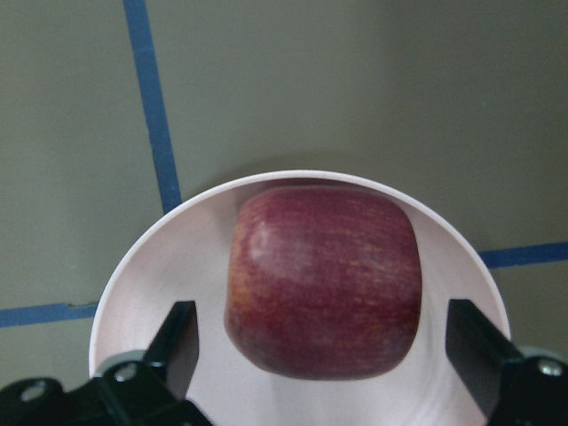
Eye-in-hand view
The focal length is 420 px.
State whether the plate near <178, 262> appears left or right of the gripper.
To bring the tool in line with the plate near <178, 262>, nudge it left.
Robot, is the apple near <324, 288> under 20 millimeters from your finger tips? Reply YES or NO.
NO
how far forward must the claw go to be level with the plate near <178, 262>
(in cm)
The axial distance from the jaws to the plate near <178, 262> is 3.9 centimeters.
